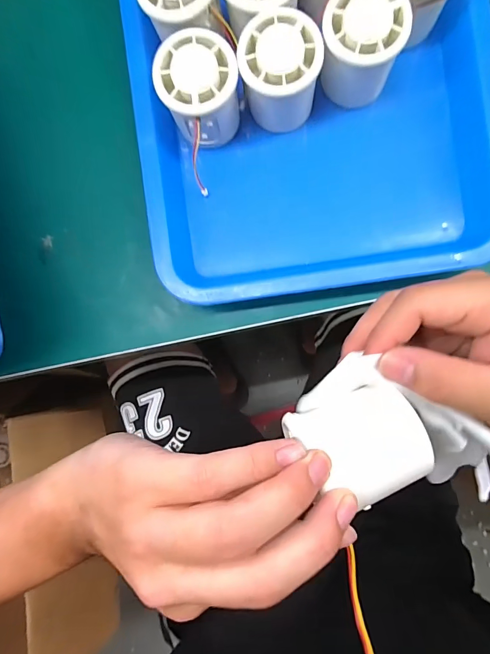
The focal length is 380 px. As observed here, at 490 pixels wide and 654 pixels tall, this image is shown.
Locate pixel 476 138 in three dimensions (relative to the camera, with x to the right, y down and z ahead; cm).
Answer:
(16.9, -13.7, 27.2)

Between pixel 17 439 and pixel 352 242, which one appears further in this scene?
pixel 17 439

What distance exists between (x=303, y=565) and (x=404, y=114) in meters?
0.326

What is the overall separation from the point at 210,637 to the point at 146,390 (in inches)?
12.01

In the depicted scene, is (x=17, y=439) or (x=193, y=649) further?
(x=17, y=439)

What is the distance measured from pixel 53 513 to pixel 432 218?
32.4 centimetres

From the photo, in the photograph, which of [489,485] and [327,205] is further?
[327,205]

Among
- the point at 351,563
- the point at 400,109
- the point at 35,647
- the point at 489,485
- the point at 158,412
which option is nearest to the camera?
the point at 351,563

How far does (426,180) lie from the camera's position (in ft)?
0.988

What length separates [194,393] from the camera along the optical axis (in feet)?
1.805

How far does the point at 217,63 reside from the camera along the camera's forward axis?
262mm

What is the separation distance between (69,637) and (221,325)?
0.744 meters

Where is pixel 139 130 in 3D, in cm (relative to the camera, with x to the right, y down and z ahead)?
(-7.8, -14.7, 29.1)

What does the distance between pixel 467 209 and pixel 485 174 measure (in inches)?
1.02

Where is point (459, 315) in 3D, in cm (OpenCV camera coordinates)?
(9.7, -0.5, 16.7)

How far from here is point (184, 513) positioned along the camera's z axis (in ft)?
0.474

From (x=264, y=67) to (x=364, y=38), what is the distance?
6.8 centimetres

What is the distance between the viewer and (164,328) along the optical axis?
32.0cm

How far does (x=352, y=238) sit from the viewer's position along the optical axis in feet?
1.060

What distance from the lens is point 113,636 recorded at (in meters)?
0.751

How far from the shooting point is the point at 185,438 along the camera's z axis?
497 millimetres

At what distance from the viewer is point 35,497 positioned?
199 millimetres

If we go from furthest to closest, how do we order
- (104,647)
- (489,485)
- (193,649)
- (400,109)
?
(104,647), (400,109), (193,649), (489,485)
